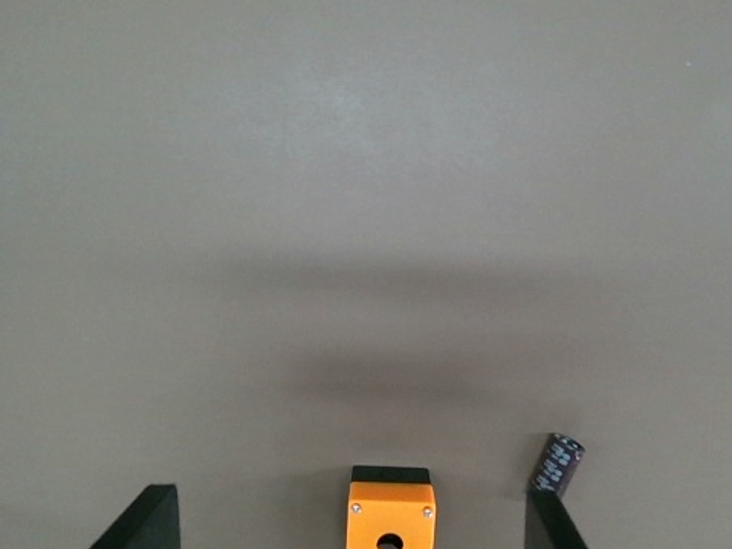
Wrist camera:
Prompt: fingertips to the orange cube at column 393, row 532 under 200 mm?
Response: No

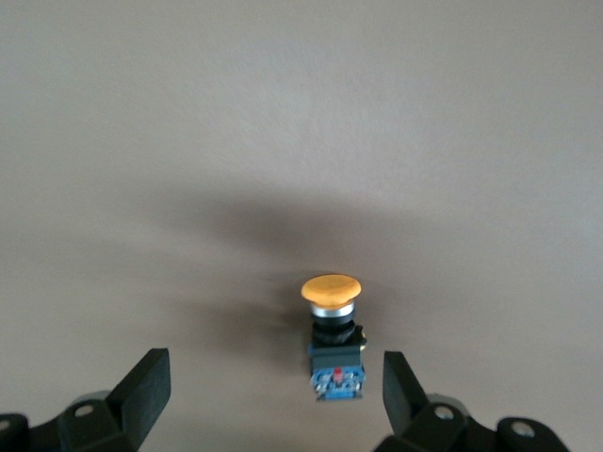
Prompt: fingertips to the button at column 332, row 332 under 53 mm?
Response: No

